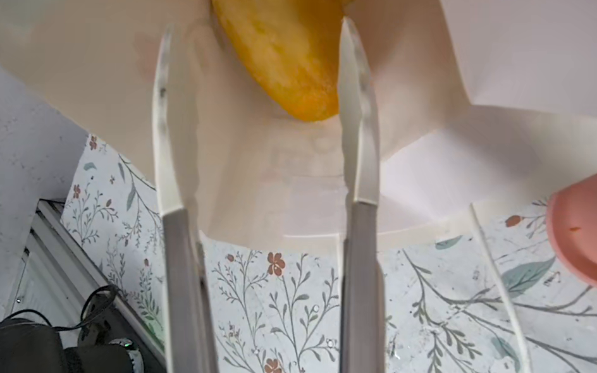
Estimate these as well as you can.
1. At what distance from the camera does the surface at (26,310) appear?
21.8 inches
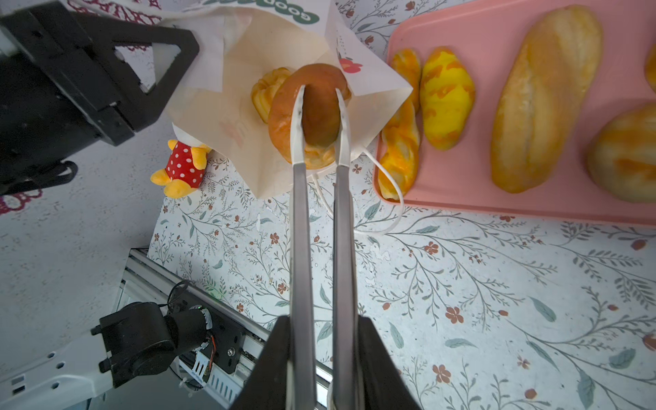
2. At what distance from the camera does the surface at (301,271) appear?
3.2 inches
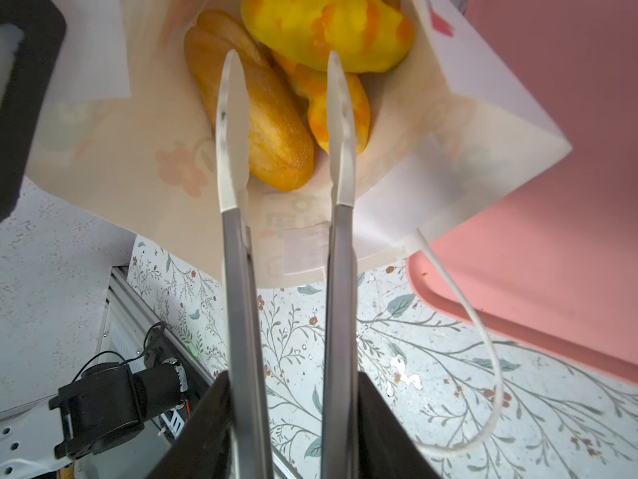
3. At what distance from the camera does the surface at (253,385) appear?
3.0 inches
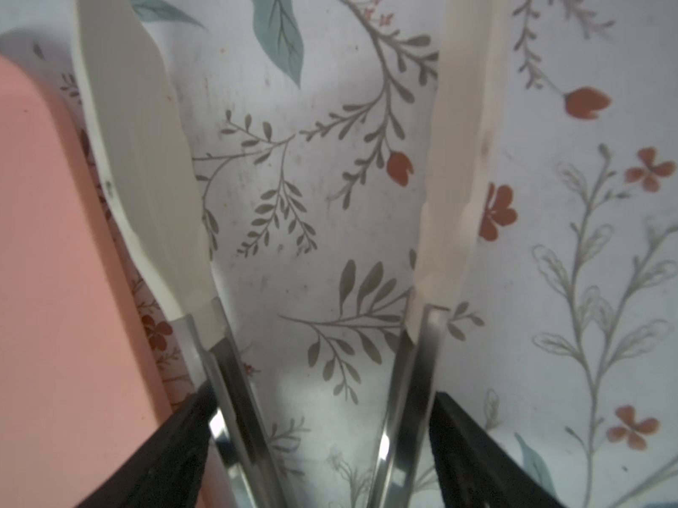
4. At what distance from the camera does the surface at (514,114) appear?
3.6 inches
